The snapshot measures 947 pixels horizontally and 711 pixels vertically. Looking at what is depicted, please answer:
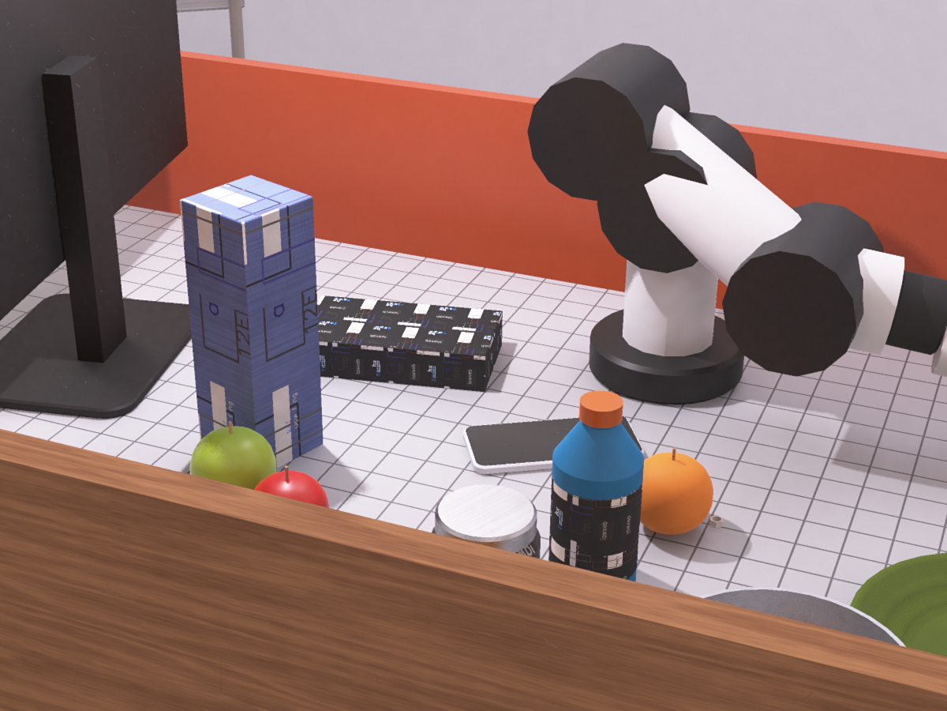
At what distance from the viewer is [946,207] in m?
1.48

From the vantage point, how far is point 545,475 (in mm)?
1239

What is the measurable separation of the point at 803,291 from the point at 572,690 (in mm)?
700

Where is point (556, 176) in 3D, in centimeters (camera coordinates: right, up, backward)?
(7.2, 15.4, -130.4)

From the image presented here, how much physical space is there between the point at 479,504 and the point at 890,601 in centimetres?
33.1

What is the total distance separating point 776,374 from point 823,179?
0.24 meters

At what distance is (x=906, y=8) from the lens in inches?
145.04

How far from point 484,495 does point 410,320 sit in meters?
0.49

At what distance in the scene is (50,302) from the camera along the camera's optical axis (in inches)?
59.08

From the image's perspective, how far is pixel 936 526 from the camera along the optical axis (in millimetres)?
1177

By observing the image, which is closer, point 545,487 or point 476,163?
point 545,487

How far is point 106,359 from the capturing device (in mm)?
1392

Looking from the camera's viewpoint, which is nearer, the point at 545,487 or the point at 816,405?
the point at 545,487

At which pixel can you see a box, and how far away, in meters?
(255, 312), 1.168 meters

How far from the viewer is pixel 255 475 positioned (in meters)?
1.16

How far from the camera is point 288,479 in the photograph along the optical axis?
112.4cm

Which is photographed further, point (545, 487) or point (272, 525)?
point (545, 487)

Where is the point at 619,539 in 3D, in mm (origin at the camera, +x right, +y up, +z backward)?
(102, -129, -1062)
